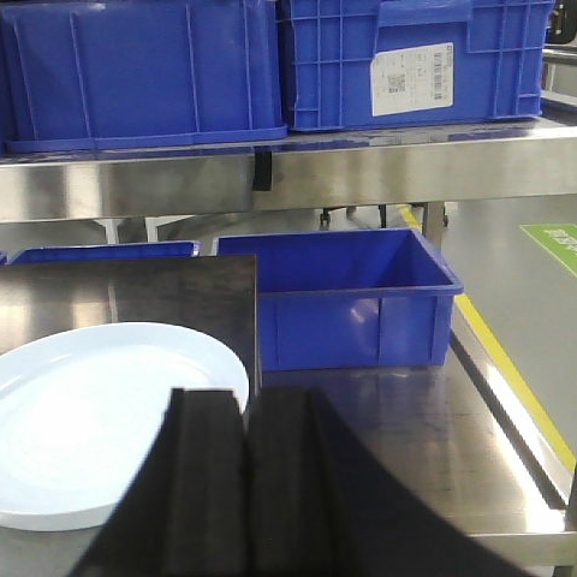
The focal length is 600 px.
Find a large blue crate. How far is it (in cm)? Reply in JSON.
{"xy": [124, 72], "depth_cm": 74.1}
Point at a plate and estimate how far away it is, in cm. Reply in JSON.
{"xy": [39, 444], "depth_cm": 34.5}
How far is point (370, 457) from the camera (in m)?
0.09
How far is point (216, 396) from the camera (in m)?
0.11
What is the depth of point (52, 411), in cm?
37.4
